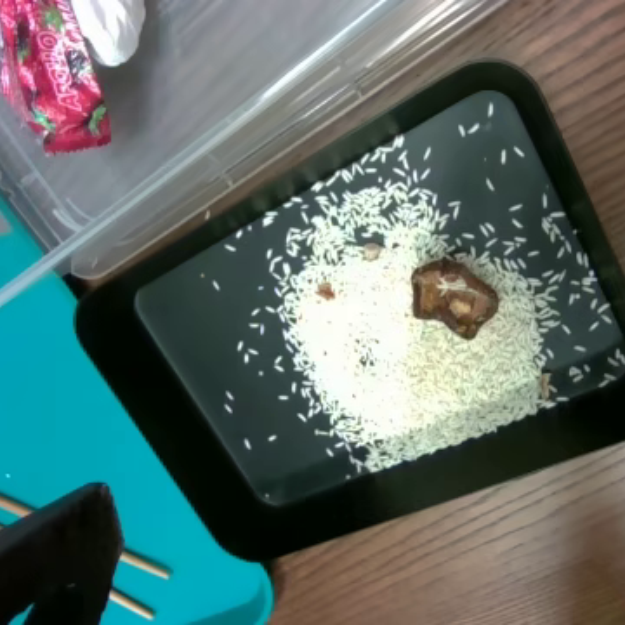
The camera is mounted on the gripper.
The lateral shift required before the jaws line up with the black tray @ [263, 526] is 7.9 cm left.
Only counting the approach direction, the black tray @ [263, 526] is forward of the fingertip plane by 19.7 cm.
